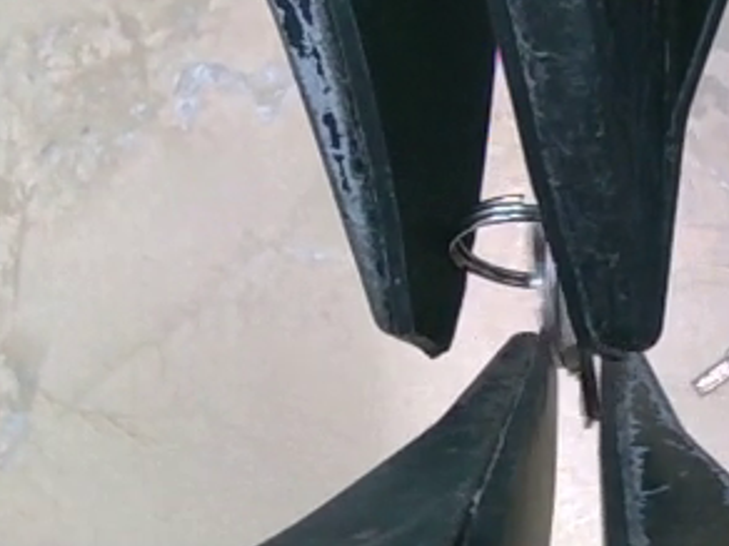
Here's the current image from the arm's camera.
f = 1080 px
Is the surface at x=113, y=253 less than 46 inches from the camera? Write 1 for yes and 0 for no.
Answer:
1
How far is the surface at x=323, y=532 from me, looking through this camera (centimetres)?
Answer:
9 centimetres
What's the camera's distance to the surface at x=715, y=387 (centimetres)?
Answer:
39 centimetres
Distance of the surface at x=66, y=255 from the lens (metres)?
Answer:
0.49 metres
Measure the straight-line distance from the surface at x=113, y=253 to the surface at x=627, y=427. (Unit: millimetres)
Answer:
397 millimetres
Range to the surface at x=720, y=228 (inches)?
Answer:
16 inches
